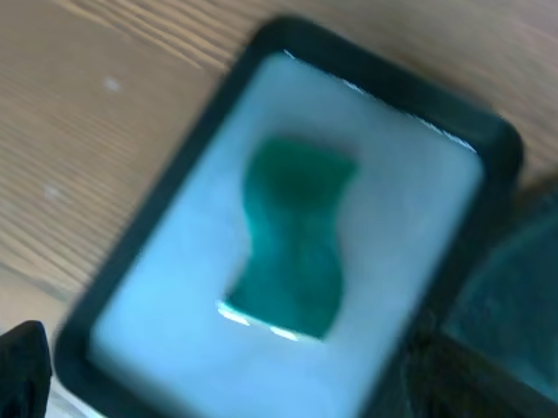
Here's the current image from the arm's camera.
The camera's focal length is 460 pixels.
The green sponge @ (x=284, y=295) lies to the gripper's right.
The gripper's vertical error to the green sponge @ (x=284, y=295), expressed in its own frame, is 4.0 inches down.
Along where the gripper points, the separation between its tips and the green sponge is 5.5 inches.
